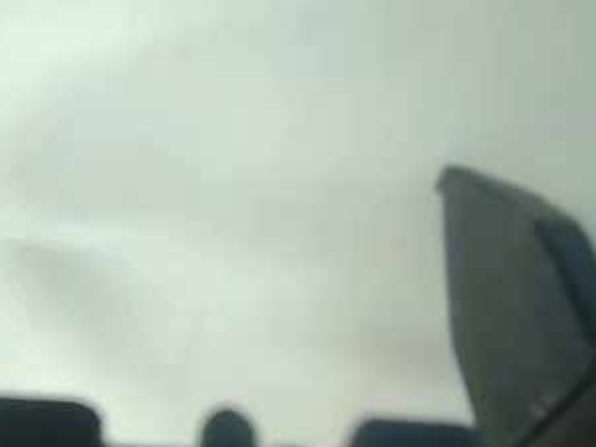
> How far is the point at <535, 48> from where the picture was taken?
approx. 10.8 cm
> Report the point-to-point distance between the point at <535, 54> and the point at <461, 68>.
approx. 1.1 cm
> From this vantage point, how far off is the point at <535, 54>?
approx. 10.8 cm
